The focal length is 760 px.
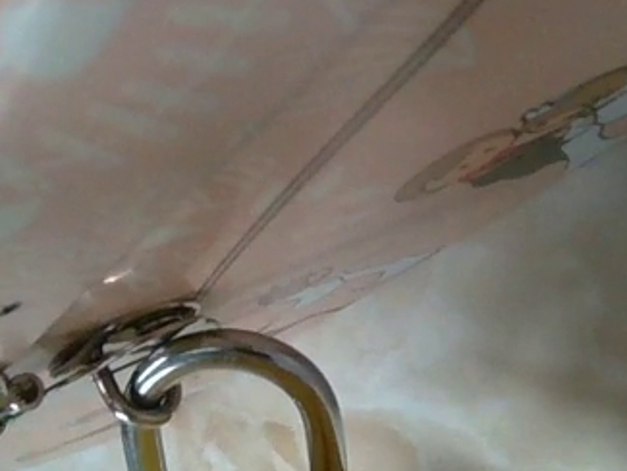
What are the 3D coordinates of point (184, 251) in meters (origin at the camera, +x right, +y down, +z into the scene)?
(-0.013, 0.002, 0.075)

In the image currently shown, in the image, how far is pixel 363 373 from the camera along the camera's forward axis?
0.135m

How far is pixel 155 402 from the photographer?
9.2 cm

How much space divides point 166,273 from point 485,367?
2.30 inches

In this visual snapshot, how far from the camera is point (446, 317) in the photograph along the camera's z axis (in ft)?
0.397

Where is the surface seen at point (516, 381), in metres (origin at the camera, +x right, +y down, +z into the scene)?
(0.030, 0.022, 0.113)

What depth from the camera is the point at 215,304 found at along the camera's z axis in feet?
0.321

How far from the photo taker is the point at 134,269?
0.245 ft

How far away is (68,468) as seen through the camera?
0.730 ft

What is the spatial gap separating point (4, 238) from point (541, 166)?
0.064 m

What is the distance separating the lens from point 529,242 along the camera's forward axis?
10.9cm

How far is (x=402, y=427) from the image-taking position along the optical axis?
130 millimetres

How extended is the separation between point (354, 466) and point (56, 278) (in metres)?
0.085

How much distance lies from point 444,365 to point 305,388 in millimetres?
41

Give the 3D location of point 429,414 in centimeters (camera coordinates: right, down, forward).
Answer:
(1.9, 2.9, 12.5)

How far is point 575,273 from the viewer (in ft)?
0.344
